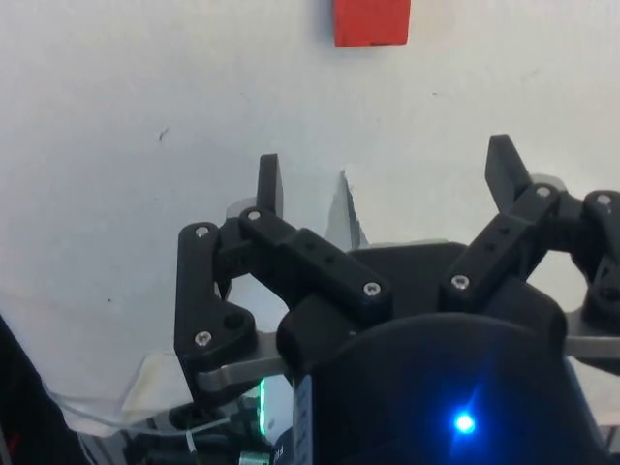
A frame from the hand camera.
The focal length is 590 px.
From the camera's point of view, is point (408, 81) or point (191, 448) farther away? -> point (191, 448)
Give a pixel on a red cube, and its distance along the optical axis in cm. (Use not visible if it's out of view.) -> (371, 22), 38.9 centimetres
